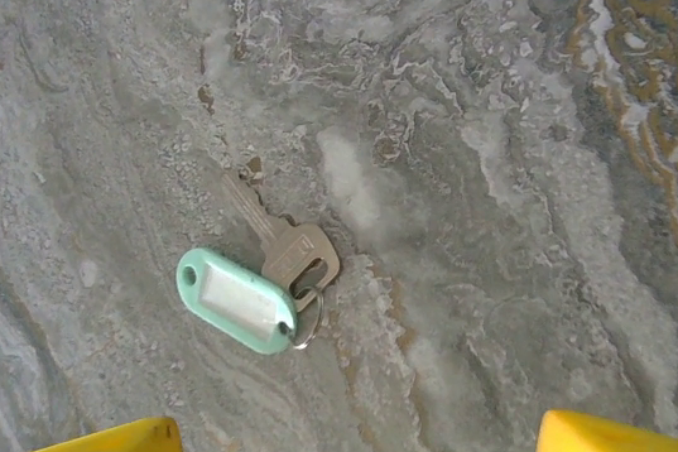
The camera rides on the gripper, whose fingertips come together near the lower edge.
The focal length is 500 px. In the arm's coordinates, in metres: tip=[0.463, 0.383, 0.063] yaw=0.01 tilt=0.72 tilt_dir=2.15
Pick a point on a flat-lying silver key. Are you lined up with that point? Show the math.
Flat-lying silver key: pixel (296, 250)
Going straight down, the gripper lands at: (423, 407)
Gap right in the image ≈ -0.036 m
Gap up in the image ≈ 0.043 m
Image right, in the arm's axes = (cos(yaw), sin(yaw)) = (cos(0.01), sin(0.01)) = (1.000, 0.010)
Image up, in the arm's axes = (-sin(yaw), cos(yaw)) = (-0.010, 1.000)
Move = gap right × image right + gap up × image up = -0.036 × (1.000, 0.010) + 0.043 × (-0.010, 1.000) = (-0.036, 0.043) m
New position = tip + move = (0.463, 0.383) + (-0.036, 0.043) = (0.427, 0.426) m
Distance to move = √((-0.036)² + 0.043²) = 0.056 m
Lined up (within 0.02 m)? 0.056 ≥ 0.02, so no
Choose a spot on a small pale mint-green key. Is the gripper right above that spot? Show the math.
Small pale mint-green key: pixel (229, 296)
Going straight down, the gripper lands at: (423, 407)
Gap right in the image ≈ -0.061 m
Gap up in the image ≈ 0.031 m
Image right, in the arm's axes = (cos(yaw), sin(yaw)) = (cos(0.01), sin(0.01)) = (1.000, 0.010)
Image up, in the arm's axes = (-sin(yaw), cos(yaw)) = (-0.010, 1.000)
Move = gap right × image right + gap up × image up = -0.061 × (1.000, 0.010) + 0.031 × (-0.010, 1.000) = (-0.061, 0.030) m
New position = tip + move = (0.463, 0.383) + (-0.061, 0.030) = (0.402, 0.413) m
Distance to move = √((-0.061)² + 0.030²) = 0.068 m
Lined up (within 0.02 m)? 0.068 ≥ 0.02, so no
